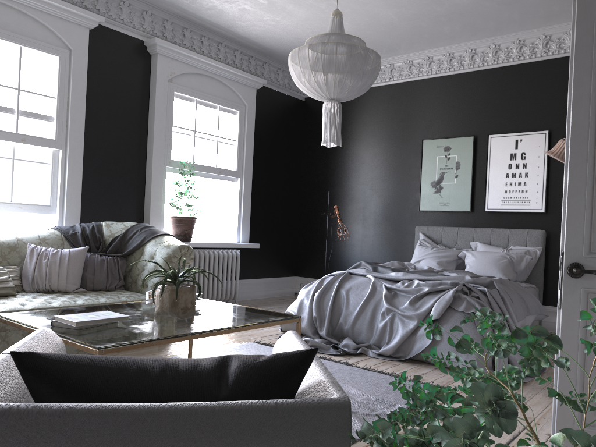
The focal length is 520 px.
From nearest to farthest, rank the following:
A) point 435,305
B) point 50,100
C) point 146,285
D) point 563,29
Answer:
point 435,305
point 146,285
point 50,100
point 563,29

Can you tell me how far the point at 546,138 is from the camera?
6.65 metres

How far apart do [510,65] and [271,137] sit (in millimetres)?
3734

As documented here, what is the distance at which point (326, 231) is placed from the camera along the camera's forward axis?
8839 millimetres

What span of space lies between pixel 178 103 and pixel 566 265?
220 inches

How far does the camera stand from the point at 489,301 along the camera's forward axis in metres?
4.69

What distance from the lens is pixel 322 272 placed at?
8863 mm

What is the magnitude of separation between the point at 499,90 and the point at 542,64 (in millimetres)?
599

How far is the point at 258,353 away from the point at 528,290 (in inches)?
127

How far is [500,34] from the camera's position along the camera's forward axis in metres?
6.93

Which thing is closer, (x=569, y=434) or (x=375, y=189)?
(x=569, y=434)

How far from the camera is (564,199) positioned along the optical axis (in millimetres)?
2632

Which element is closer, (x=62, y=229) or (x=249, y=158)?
(x=62, y=229)

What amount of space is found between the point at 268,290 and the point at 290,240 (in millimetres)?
1013

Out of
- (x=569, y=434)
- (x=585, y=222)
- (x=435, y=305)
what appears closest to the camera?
(x=569, y=434)

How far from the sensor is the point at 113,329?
268 cm

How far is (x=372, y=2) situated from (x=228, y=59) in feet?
8.00

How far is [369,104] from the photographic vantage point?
8.37m

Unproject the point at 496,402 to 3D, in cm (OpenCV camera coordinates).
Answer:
(25, 22, 66)

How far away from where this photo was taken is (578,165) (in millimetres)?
2583

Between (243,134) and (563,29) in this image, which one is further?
(243,134)

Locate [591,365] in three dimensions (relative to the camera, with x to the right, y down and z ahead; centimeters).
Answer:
(146, 65, 256)

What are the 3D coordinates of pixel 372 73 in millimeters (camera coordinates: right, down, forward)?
(601, -1302, 4179)
